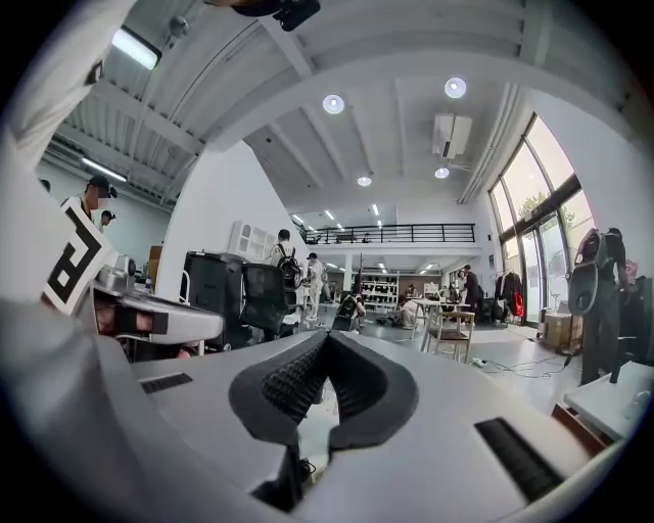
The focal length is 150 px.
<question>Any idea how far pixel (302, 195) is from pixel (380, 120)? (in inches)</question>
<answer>~161.5 in.</answer>
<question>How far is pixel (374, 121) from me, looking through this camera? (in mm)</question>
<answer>~3281 mm.</answer>
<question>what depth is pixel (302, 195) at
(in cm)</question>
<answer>~631.7 cm.</answer>
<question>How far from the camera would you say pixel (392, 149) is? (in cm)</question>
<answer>~406.9 cm.</answer>
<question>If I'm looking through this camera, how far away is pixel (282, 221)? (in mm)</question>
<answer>~4105 mm.</answer>
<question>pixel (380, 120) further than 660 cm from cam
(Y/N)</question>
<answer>N.</answer>
